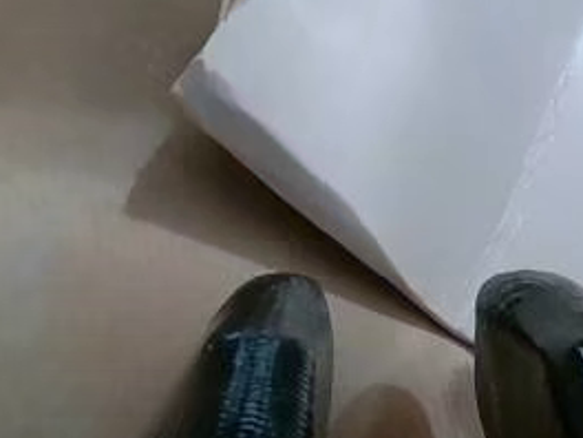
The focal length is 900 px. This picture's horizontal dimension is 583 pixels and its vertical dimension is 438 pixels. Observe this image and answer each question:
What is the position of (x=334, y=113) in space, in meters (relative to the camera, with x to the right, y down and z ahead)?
(0.006, -0.014, 0.119)

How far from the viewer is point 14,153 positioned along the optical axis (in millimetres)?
115

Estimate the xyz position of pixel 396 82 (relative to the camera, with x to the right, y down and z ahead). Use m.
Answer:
(0.015, -0.019, 0.128)

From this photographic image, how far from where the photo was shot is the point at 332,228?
0.120 metres

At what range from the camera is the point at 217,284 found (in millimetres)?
115

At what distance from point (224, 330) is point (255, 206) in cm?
3.6

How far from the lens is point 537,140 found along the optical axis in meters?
0.147

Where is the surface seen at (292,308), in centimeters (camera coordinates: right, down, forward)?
(0.0, 1.0, 9.5)

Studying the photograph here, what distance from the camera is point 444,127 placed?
13.4cm

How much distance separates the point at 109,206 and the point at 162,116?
0.71 inches

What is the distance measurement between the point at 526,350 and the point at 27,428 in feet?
0.172

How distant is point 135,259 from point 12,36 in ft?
0.124

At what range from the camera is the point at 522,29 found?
15.2 centimetres

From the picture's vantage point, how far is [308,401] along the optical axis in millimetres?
76

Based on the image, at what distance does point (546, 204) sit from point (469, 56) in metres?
0.026

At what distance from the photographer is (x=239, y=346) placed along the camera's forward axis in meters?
0.083

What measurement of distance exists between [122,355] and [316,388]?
0.101 feet

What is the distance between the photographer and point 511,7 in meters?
0.150
